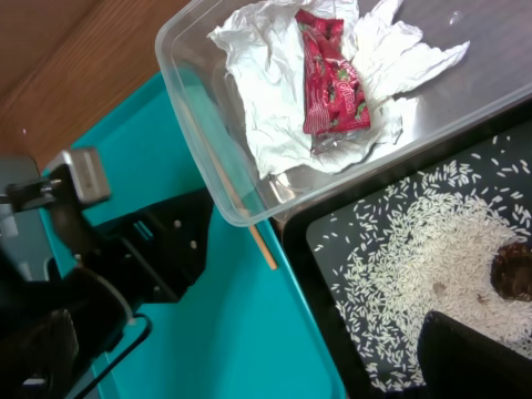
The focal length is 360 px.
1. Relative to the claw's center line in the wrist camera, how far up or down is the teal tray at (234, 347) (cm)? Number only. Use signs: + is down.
23.0
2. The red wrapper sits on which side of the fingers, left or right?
right
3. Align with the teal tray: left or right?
left
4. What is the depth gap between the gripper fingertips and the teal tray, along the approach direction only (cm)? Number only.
20.8
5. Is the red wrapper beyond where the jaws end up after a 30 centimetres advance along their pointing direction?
No.
